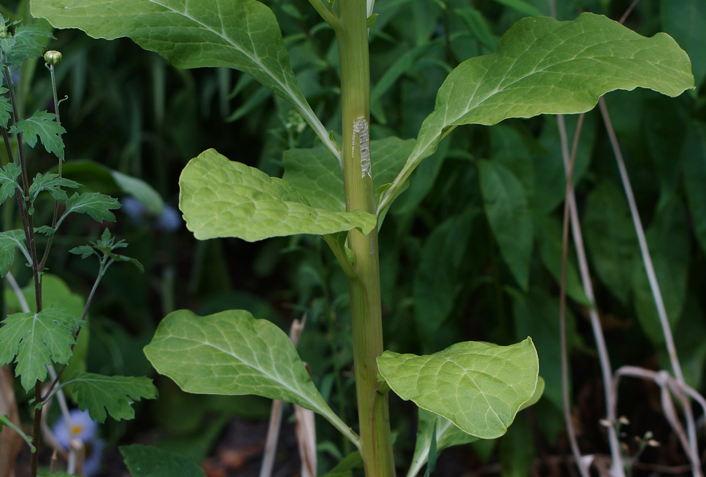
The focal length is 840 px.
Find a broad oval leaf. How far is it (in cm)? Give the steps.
Pixel: (550, 76)
Opposite edges: (382, 197), (673, 40)
Size in pixels = √((673 − 382)² + (197 − 40)²) = 331 px
Physical size ≈ 18.0 cm
Depth = focal length × physical size ÷ size in pixels = 840 × 18.0 ÷ 331 = 45.7 cm
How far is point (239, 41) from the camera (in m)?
0.487
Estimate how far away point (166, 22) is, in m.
0.472
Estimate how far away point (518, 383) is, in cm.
41.1
